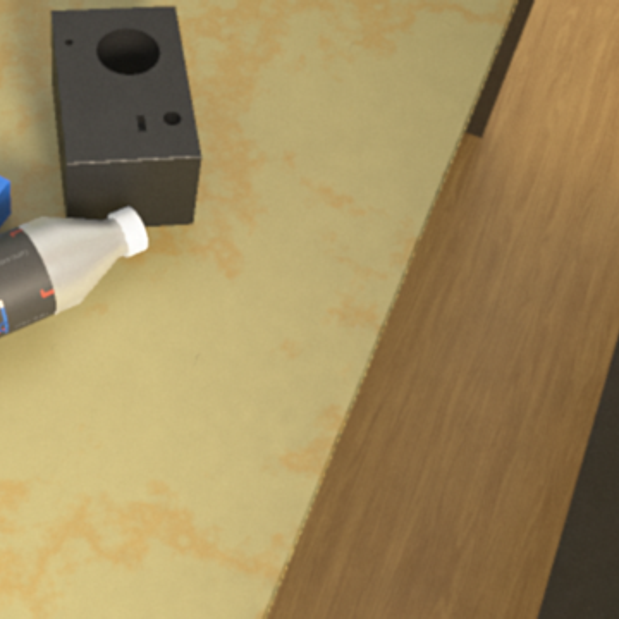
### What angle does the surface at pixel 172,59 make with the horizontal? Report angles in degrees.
0 degrees

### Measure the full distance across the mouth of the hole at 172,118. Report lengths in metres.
0.012 metres

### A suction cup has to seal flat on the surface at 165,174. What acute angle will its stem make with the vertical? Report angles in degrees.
90 degrees

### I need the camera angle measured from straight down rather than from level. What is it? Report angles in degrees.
35 degrees

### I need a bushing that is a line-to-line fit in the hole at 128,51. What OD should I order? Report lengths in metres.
0.044 metres

